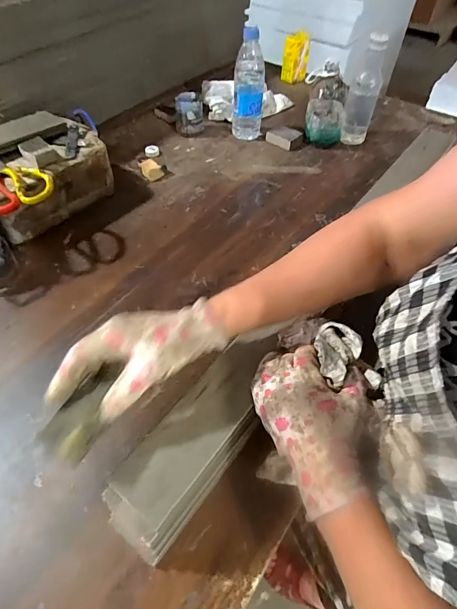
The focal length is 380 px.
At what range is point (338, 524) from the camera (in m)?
0.296

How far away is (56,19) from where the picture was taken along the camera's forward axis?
0.696m

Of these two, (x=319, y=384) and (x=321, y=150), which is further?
(x=321, y=150)

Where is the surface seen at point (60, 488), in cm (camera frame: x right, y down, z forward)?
(-18.0, 19.8, 40.7)

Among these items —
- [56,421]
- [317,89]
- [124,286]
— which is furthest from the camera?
[317,89]

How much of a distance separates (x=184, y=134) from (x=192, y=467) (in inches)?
30.18

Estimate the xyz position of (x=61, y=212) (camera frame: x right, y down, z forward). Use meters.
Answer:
(-0.283, -0.156, 0.642)

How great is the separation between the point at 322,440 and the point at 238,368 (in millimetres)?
120

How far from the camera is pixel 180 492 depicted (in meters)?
0.330

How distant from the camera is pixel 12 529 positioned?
1.254ft

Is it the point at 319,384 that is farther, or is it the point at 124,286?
the point at 124,286

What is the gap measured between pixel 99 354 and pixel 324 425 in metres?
0.201

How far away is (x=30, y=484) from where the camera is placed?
0.407m

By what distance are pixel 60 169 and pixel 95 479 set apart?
1.591 feet

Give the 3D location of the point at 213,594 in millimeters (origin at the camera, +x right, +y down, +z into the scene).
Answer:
(-15, 273, 356)

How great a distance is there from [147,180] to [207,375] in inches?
20.13

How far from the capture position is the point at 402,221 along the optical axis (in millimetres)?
336

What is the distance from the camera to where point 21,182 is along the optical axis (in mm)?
584

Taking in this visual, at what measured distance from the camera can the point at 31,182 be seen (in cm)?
59.4

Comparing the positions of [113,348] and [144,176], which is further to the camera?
[144,176]

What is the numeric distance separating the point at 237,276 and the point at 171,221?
180 millimetres

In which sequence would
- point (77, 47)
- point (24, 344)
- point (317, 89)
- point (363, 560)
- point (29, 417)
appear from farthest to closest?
point (317, 89)
point (77, 47)
point (24, 344)
point (29, 417)
point (363, 560)

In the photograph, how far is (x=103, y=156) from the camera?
26.29 inches
